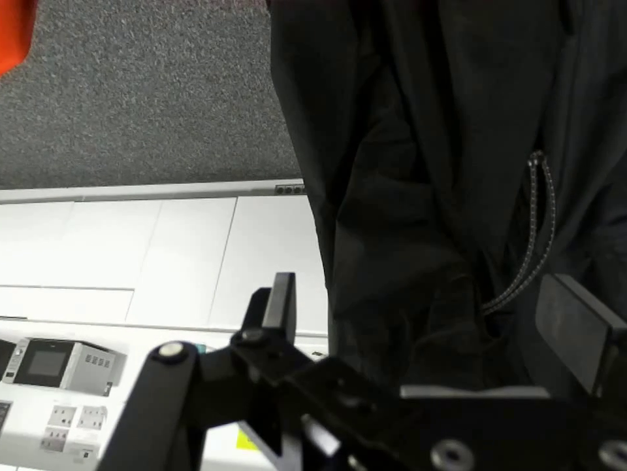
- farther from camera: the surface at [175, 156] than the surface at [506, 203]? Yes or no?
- yes
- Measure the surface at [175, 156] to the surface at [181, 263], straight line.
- 0.57 m
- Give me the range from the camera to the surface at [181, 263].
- 2.34 m
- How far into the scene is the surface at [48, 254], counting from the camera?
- 2.62 m
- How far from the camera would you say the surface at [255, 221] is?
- 2.32 m
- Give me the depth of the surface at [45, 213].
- 2.79 m
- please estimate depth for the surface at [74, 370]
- 2.47 m
